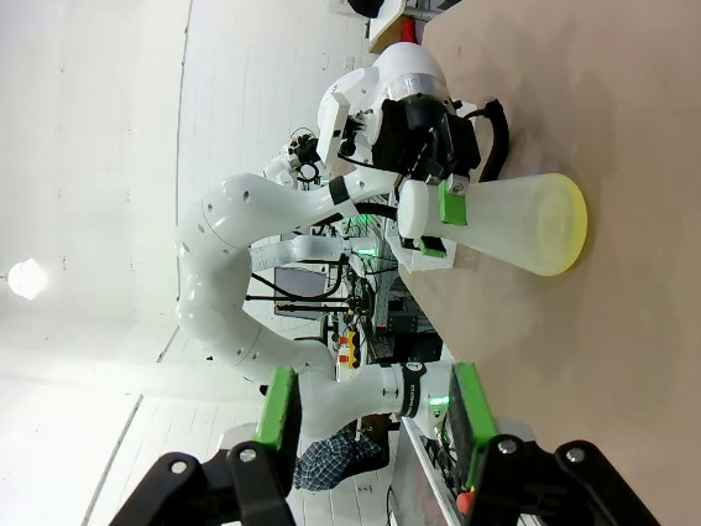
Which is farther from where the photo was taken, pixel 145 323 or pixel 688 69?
pixel 145 323

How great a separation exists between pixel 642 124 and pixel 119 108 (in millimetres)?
4416

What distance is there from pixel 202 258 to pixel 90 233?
13.627ft

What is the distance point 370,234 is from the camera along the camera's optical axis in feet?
7.122

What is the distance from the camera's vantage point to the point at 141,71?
365.3 cm

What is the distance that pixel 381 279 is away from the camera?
2007 millimetres

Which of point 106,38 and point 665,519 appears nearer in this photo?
point 665,519

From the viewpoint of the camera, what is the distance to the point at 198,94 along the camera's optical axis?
152.09 inches

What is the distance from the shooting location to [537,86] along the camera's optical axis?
467 millimetres

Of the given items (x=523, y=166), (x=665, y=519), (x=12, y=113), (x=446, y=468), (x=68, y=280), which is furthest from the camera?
(x=68, y=280)

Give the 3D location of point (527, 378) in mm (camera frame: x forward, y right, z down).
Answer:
(474, 203, 132)

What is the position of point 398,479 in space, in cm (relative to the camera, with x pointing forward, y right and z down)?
(125.8, 14.7, 66.4)

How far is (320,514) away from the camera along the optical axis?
2783 mm

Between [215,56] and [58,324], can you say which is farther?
[58,324]

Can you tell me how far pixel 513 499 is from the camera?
8.2cm

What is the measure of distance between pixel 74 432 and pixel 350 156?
3.660m

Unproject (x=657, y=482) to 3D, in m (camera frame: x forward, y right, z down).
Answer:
(0.254, 0.233, 0.166)

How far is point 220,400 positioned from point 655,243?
152.65 inches

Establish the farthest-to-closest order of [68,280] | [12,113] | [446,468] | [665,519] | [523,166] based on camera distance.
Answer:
1. [68,280]
2. [12,113]
3. [446,468]
4. [523,166]
5. [665,519]

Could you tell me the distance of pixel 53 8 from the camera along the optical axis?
3187 mm

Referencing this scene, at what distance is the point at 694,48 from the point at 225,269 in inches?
25.87

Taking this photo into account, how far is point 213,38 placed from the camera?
372.0cm

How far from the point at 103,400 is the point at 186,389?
783 mm
